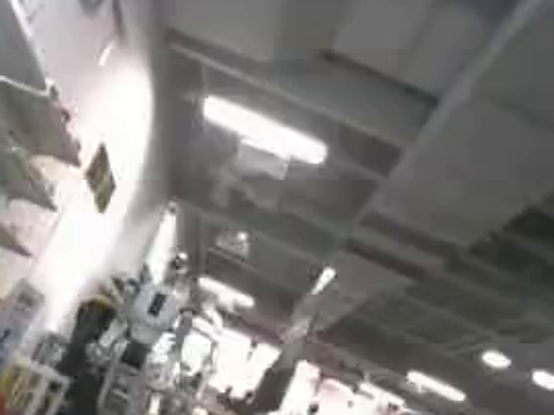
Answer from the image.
Camera distance of the spot at pixel <111, 397>? (Unit: m) Tell me briefly. Answer: 4.7 m or so.
nearer the camera? the spot at pixel <68, 17> or the spot at pixel <3, 25>
Answer in a sentence. Answer: Pretty sure it's the spot at pixel <3, 25>.
Tell me how far into the scene the spot at pixel <463, 144> sits, measured from the camera. (Unit: m) Tell me briefly. Answer: Around 5.5 m.
Is the spot at pixel <142, 362> further away from the camera than the spot at pixel <7, 66>? Yes or no? Answer: yes
How far apart are the spot at pixel <142, 362> and the spot at pixel <68, 17> in real space, point to point? (Unit: m) Tell me briefly. Answer: Just about 2.3 m.
Find the distance between the spot at pixel <31, 197> and the camera. (Unit: m) Tell me briefly. Answer: About 4.0 m from the camera.
Work out how far the spot at pixel <7, 66> is from the spot at pixel <463, 144>. (Unit: m) Tell me briefly. Answer: Close to 3.6 m.
What is the Euclidean distance between the spot at pixel <3, 25> and the spot at pixel <31, 197>? (Unit: m) Tell me briefly. Answer: 1.5 m or so.
